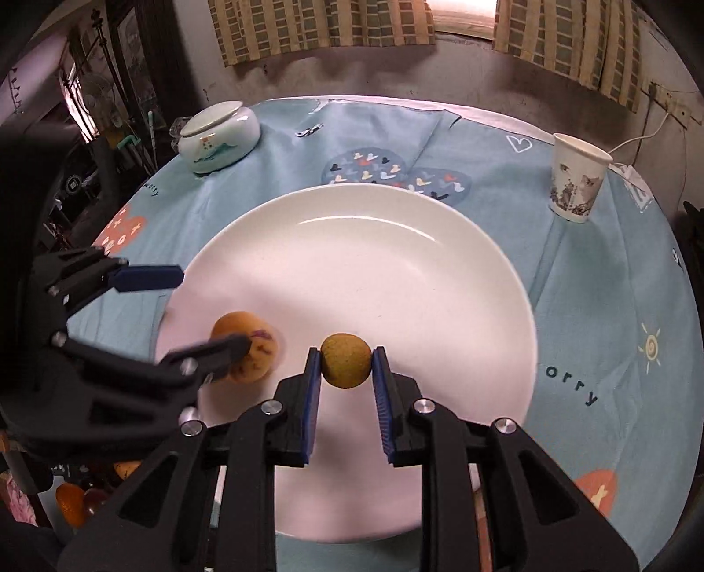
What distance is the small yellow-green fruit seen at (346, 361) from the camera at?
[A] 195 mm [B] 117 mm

[B] 117 mm

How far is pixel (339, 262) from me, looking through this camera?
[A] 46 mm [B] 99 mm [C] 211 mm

[C] 211 mm

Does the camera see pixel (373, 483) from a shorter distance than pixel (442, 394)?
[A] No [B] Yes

[B] Yes

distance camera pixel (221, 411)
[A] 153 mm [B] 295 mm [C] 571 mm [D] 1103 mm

[A] 153 mm

